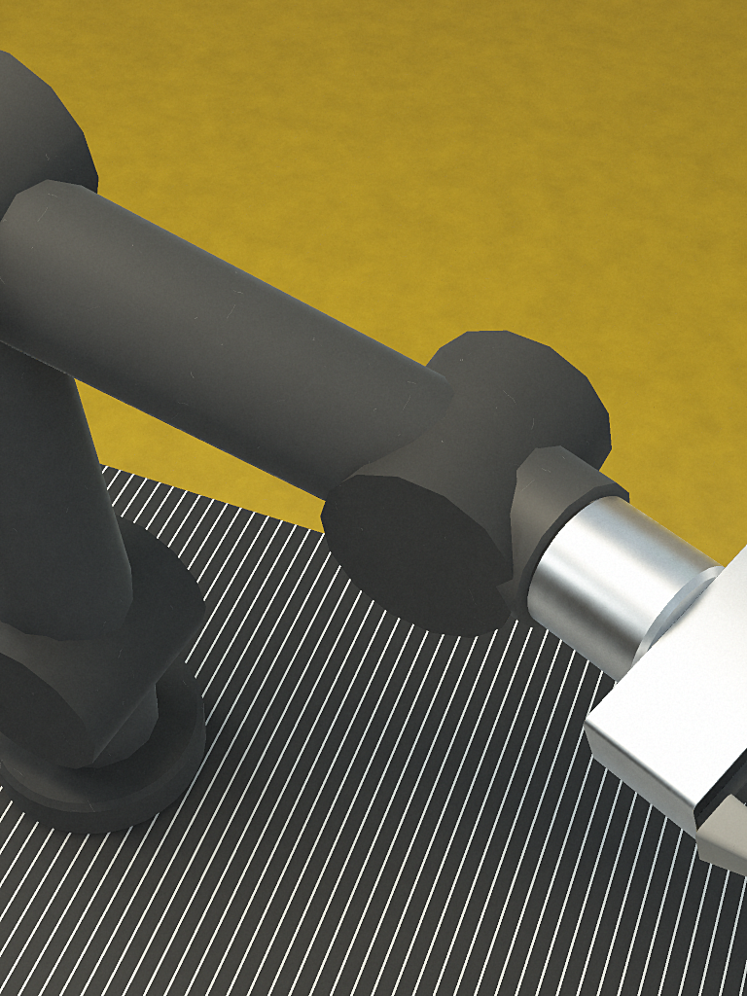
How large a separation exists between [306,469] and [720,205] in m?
2.188

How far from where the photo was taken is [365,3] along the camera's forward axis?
10.234 ft

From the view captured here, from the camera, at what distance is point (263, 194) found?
2.670 m

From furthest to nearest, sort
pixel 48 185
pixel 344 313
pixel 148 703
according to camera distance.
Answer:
pixel 344 313, pixel 148 703, pixel 48 185

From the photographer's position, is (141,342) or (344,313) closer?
(141,342)

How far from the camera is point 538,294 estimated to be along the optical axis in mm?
2509

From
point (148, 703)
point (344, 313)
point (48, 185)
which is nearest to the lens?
point (48, 185)

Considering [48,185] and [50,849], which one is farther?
[50,849]

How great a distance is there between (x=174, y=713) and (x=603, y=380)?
155.9cm

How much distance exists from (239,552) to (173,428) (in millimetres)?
1230

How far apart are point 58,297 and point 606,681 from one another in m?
0.522

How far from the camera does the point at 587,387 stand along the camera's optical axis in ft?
2.345

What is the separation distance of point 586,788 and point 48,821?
34.6cm

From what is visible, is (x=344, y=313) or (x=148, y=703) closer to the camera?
(x=148, y=703)

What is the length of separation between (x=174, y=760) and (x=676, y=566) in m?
0.403

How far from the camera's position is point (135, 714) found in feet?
2.917

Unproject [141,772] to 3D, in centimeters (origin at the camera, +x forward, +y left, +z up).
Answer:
(90.5, 14.5, -17.2)

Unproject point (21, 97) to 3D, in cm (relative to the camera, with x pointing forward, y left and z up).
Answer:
(63.6, 15.4, 17.6)

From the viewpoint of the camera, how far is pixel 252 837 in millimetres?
916

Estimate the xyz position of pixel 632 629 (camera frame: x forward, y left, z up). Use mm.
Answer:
(627, -112, -57)

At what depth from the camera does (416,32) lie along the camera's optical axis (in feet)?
10.004

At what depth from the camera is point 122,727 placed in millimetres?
884

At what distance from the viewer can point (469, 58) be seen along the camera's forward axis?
2989 millimetres
